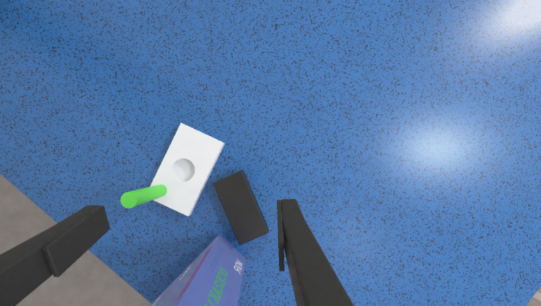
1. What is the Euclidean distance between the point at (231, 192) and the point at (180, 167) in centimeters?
7 cm
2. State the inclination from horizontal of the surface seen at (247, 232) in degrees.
0 degrees
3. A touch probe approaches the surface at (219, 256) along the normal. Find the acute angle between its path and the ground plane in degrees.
0 degrees
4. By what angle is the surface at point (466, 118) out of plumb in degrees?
90 degrees
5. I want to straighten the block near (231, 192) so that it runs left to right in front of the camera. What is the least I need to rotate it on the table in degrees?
66 degrees
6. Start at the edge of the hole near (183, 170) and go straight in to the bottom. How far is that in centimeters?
1 cm
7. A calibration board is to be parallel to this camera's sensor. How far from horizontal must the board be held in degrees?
2 degrees
